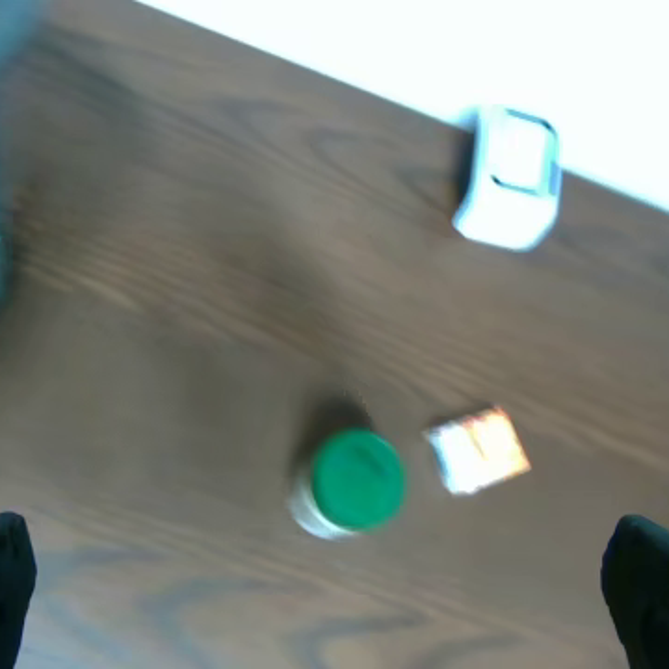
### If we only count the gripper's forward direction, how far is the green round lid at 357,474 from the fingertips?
Roughly 26.4 centimetres.

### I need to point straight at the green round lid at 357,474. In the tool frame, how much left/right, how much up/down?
Move the gripper 3.0 centimetres right and 20.0 centimetres down.

